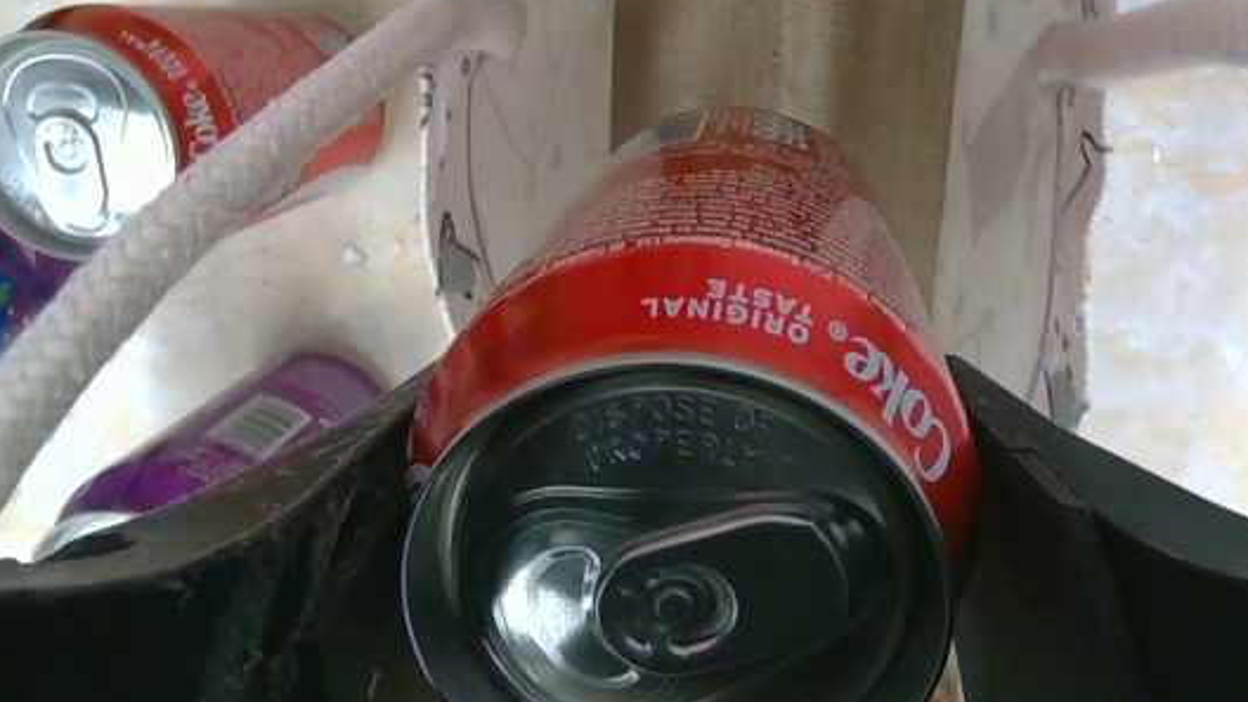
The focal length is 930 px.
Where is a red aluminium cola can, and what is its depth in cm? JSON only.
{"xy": [696, 452], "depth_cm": 8.9}
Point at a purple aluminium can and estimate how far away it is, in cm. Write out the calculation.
Position in the image: (313, 391)
Opposite edges: (43, 539), (357, 365)
Size in the image = sqrt((357 - 43)^2 + (539 - 365)^2) = 359 px
Physical size: about 11.0 cm
Distance = focal length * physical size / size in the image = 930 * 11.0 / 359 = 28.5 cm
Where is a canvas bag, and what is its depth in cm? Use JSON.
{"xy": [873, 8], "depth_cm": 30.7}
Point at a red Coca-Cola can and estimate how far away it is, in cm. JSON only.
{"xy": [102, 98], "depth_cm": 21.2}
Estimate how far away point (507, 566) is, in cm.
9.2
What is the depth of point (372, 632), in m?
0.097
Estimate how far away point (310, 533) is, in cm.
8.3
